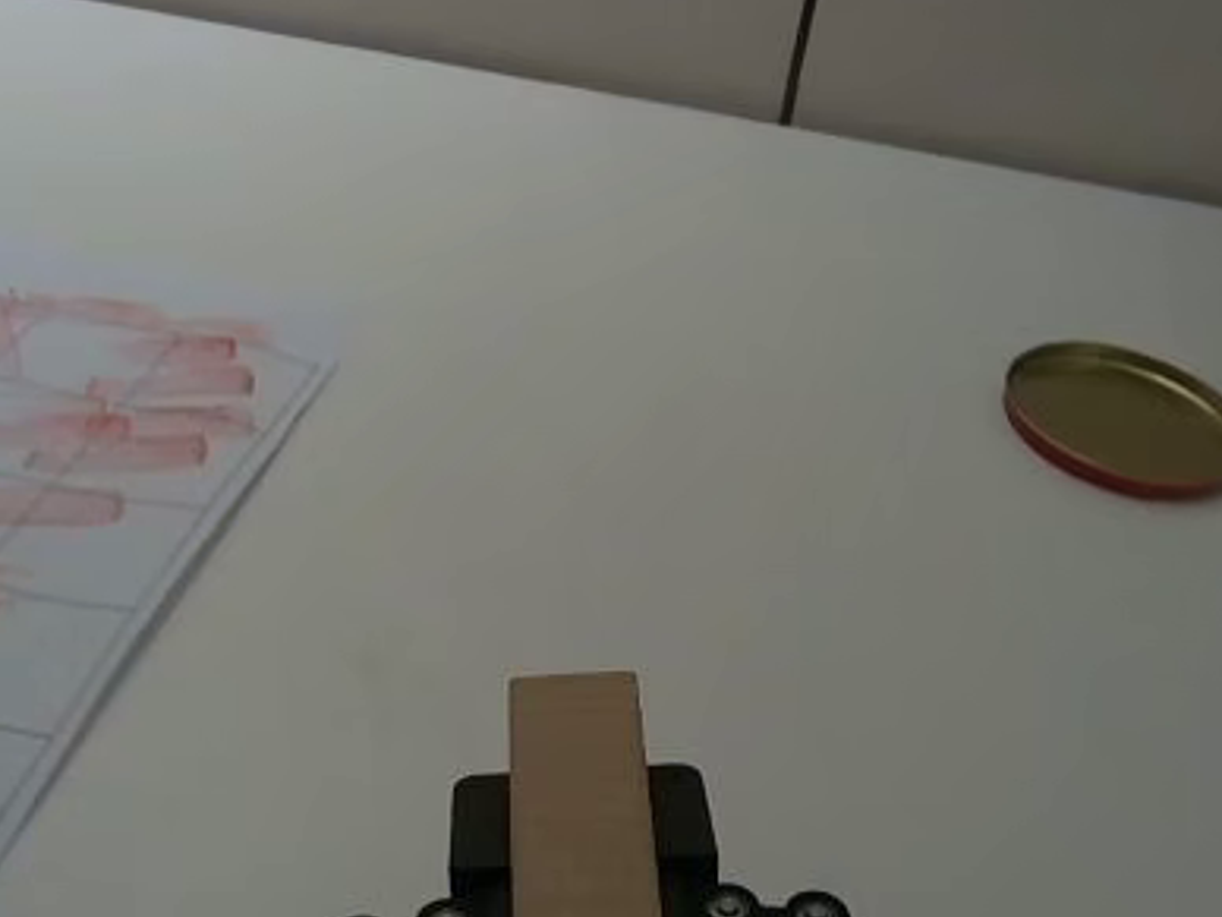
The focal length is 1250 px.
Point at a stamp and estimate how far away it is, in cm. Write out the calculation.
Pixel: (584, 830)
Opposite edges: (511, 872), (659, 865)
Size in pixels = √((659 − 511)² + (872 − 865)²) = 148 px
Physical size ≈ 1.8 cm
Distance from the camera = focal length × physical size ÷ size in pixels = 1250 × 1.8 ÷ 148 = 15.2 cm
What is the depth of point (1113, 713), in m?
0.258
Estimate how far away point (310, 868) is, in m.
0.215
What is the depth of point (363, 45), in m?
0.497
